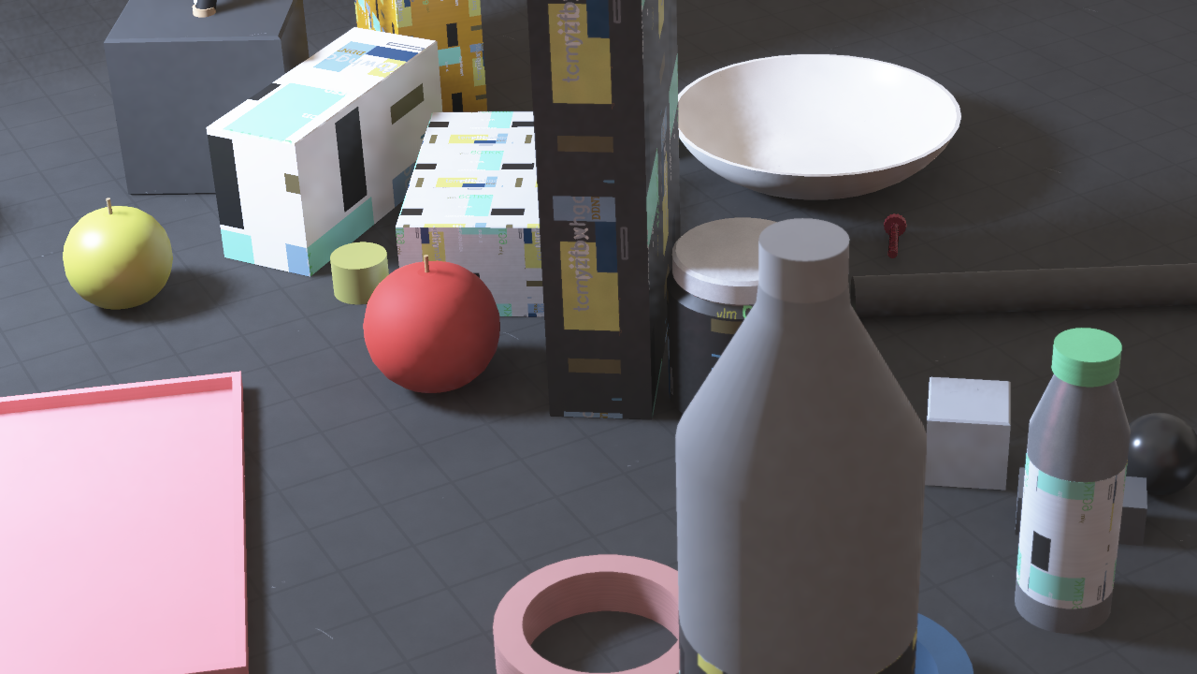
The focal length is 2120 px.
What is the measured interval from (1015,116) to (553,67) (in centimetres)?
53.3

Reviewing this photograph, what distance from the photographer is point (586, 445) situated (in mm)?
1164

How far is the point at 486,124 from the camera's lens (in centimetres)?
137.7

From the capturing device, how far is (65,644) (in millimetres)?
1025

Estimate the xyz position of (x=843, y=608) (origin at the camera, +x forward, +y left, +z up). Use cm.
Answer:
(73.0, -8.4, -9.3)

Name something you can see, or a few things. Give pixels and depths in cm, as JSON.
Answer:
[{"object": "bottle", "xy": [1074, 488], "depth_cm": 96.8}]

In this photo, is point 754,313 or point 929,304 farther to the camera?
point 929,304

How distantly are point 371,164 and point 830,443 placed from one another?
28.46 inches

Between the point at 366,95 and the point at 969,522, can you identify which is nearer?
the point at 969,522

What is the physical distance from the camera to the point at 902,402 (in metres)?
0.731

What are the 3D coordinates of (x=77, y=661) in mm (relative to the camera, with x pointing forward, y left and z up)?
(1014, 249, -155)

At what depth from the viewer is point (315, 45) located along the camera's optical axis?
166.2cm

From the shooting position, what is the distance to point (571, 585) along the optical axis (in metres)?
1.026

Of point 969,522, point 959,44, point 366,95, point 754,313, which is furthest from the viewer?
point 959,44

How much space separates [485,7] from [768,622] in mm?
1060

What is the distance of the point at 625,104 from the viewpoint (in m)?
1.085

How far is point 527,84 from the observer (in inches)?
62.32

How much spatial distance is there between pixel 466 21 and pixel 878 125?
0.973 ft
